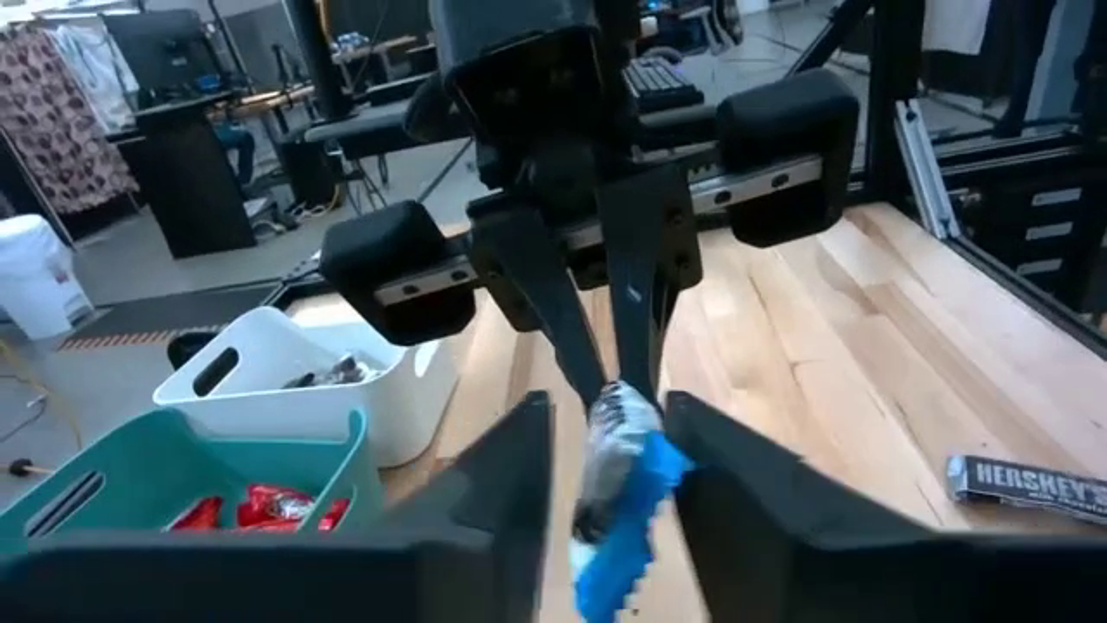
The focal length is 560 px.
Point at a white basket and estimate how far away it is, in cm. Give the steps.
Location: (263, 352)
Edges: (188, 361), (444, 407)
Size in the image = √((444 - 188)² + (407 - 361)²) = 260 px
True size ≈ 20.8 cm
Distance = focal length · true size / size in the image = 560 · 20.8 / 260 = 44.8 cm
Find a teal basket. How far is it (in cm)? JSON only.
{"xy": [132, 483], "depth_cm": 37.3}
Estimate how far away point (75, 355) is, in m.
2.906
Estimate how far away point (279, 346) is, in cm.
50.7
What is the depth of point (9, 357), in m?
3.056
